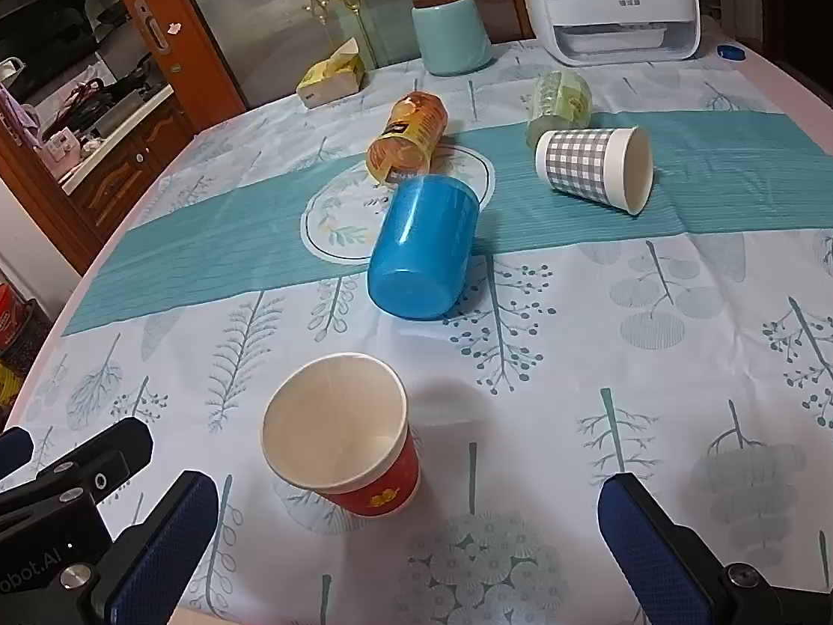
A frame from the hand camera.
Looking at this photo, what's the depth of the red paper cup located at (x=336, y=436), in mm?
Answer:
Maybe 251 mm.
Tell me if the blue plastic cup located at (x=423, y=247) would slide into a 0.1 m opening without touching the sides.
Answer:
Yes
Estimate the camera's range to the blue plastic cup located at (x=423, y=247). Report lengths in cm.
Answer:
That's 31.2 cm.
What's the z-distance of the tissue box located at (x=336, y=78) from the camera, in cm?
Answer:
The tissue box located at (x=336, y=78) sits about 70.2 cm away.
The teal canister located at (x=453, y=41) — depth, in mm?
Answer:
The camera is 612 mm from the teal canister located at (x=453, y=41).
